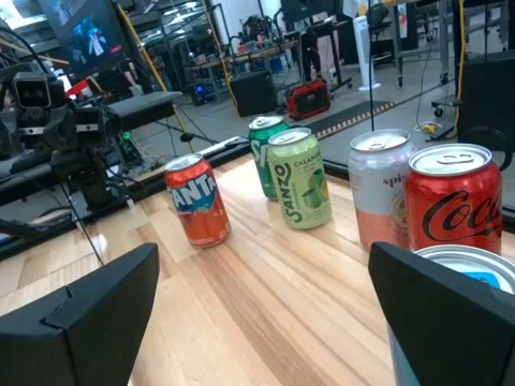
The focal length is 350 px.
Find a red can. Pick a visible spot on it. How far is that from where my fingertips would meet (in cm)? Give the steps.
Where the fingertips would meet: at (269, 254), depth ≈ 10.9 cm
Red can: at (189, 176), depth ≈ 44.2 cm
Forward = object depth − fingertip depth = 44.2 − 10.9 = 33.3 cm
Right of the fingertips ≈ -6.9 cm
Down from the fingertips ≈ -4.2 cm
Total distance = √(forward² + right² + down²) = √(33.3² + (-6.9)² + (-4.2)²) = 34.3 cm
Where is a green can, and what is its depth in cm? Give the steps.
Pixel: (294, 154)
Edges: (288, 130), (312, 227)
Apparent span = √((312 − 288)² + (227 − 130)²) = 100 px
Physical span ≈ 12.7 cm
Depth = focal length × physical span ÷ apparent span = 350 × 12.7 ÷ 100 = 44.5 cm
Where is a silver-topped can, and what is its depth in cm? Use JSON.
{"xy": [382, 149], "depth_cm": 31.6}
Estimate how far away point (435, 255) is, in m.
0.157
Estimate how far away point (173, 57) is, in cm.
484.3
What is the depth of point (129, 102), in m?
1.371
